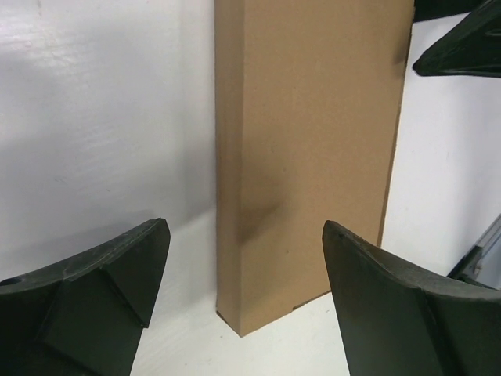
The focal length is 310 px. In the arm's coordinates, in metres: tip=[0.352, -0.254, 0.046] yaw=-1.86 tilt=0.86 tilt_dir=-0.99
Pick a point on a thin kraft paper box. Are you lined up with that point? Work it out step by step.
Thin kraft paper box: at (310, 70)
Where the gripper would land, going straight down: (233, 218)
Error right in the picture ≈ 0.044 m
Error up in the picture ≈ 0.073 m
Picture right, in the arm's axes = (cos(yaw), sin(yaw)) = (cos(-1.86), sin(-1.86)) = (-0.285, -0.958)
Picture up, in the arm's axes = (-sin(yaw), cos(yaw)) = (0.958, -0.285)
Move = error right × picture right + error up × picture up = 0.044 × (-0.285, -0.958) + 0.073 × (0.958, -0.285) = (0.057, -0.063) m
New position = tip + move = (0.352, -0.254) + (0.057, -0.063) = (0.409, -0.317) m
Distance to move = √(0.057² + (-0.063)²) = 0.085 m
Lined up (within 0.02 m)? 0.085 ≥ 0.02, so no
